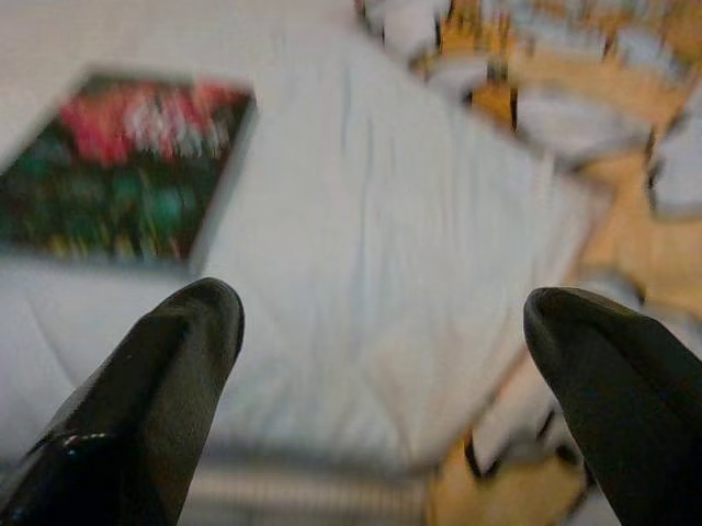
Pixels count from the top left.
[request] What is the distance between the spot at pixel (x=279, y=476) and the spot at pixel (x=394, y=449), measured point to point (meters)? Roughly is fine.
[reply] Approx. 0.07 meters
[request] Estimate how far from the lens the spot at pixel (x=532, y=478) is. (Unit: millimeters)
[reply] Approx. 231 millimeters
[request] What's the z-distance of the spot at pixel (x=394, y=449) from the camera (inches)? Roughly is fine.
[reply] Approx. 10 inches
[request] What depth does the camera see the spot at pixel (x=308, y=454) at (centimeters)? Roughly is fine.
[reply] Approx. 25 centimeters
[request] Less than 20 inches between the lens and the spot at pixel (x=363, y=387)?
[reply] Yes
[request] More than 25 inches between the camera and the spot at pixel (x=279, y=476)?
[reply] No
